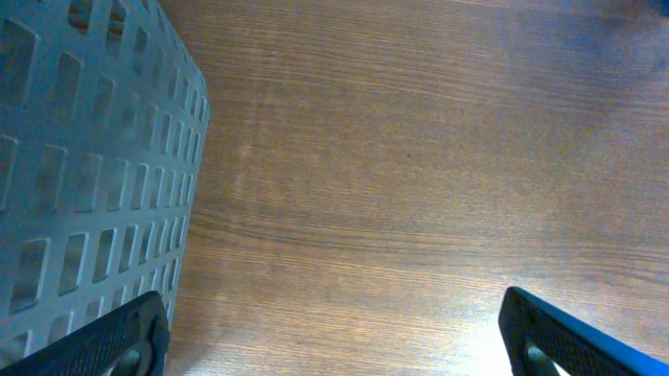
Q: What two moves in the plane at right angles to the fingers would put the TCP in line with the grey slotted basket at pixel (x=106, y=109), in inches? A rough figure will do.
A: 5 left / 1 up
Q: How far does the TCP still need to travel forward to reach the level of the grey slotted basket, in inches? A rough figure will do.
A: 4
